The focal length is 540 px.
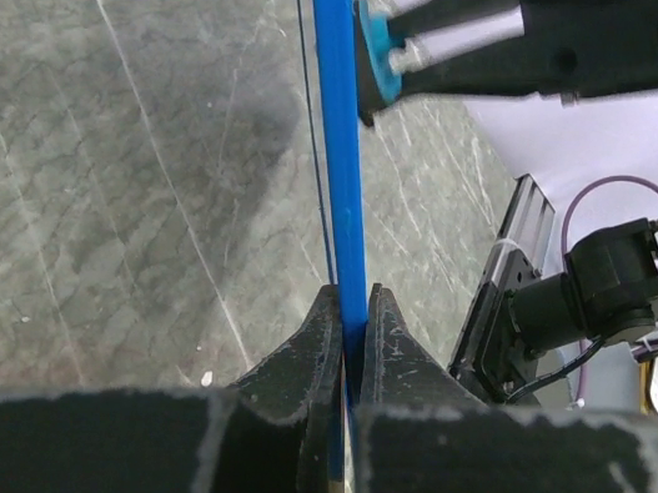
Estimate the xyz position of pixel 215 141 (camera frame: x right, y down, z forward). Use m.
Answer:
(-0.068, -0.064, 0.336)

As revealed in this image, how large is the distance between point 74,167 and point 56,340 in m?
0.083

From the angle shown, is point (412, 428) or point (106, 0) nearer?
point (412, 428)

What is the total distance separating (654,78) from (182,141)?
0.820ft

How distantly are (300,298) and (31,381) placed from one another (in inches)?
5.91

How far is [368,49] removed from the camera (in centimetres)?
16.5

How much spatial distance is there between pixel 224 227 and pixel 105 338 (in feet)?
0.308

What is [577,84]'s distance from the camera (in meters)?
0.156

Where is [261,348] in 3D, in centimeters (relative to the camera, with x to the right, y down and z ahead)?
(-3.5, 5.5, 29.7)

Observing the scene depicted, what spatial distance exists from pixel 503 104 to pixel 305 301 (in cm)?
46.5

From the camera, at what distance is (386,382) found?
82 mm

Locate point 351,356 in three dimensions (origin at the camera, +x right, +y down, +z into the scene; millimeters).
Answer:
(4, 19, 94)

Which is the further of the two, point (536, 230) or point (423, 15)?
point (536, 230)

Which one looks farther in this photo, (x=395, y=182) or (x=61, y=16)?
(x=395, y=182)

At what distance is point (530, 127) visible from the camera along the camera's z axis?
0.682 meters

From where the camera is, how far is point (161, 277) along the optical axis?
27.4cm

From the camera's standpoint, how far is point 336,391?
0.257ft

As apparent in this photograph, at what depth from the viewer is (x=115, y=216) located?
0.270 meters

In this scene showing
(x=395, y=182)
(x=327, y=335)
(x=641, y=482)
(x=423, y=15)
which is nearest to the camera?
(x=641, y=482)

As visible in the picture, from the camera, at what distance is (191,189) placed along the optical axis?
1.014 feet

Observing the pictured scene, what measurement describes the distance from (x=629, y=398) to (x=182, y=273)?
607 millimetres

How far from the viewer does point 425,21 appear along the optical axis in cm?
17.8

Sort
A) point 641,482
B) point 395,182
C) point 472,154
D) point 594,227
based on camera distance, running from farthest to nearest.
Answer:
point 594,227 > point 472,154 > point 395,182 > point 641,482
